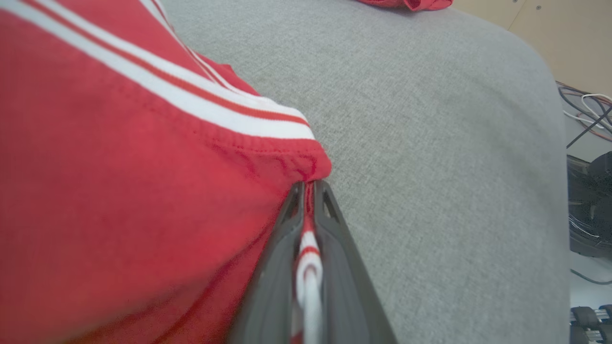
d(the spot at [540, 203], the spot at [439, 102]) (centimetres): 8
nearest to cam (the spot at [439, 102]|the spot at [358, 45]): spot at [439, 102]
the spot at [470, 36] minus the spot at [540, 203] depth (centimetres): 10
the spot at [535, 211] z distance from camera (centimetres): 12
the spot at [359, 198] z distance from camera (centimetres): 10
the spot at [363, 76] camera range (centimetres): 16
